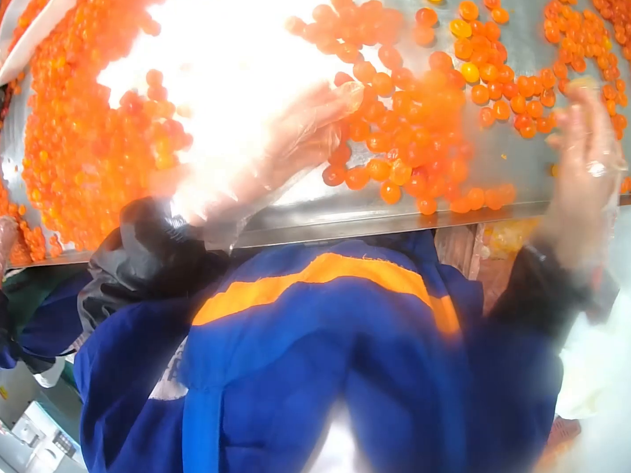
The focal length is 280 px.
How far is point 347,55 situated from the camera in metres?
0.260

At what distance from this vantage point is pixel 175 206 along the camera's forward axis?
0.221 metres

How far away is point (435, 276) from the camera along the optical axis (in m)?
0.268

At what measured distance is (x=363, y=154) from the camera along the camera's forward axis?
30.4 cm

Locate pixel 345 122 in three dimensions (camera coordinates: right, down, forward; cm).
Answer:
(3.3, -12.8, 28.9)

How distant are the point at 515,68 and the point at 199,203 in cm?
40.0

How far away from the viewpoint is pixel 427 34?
9.18 inches

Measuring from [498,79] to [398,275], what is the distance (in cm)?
26.6

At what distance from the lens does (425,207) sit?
1.009 ft

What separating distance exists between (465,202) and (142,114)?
0.443m

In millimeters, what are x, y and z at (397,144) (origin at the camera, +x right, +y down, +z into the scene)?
(91, -103, 286)

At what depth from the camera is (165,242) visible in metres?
0.216

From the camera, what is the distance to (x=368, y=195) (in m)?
0.318

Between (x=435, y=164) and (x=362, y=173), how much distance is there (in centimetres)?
8.6

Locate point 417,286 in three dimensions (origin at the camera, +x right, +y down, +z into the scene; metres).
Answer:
(0.083, 0.041, 0.212)

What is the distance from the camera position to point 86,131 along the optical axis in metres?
0.317
